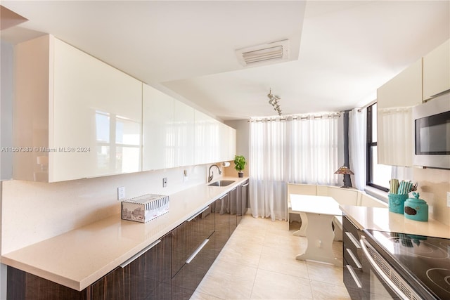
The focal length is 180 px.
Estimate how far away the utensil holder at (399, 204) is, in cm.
169.6
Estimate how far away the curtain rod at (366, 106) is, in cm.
301.1
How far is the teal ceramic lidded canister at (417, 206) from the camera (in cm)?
148.1
